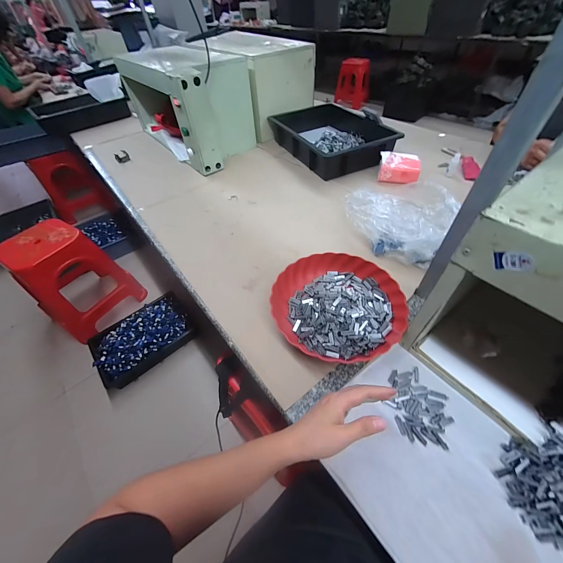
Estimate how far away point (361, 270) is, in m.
0.466
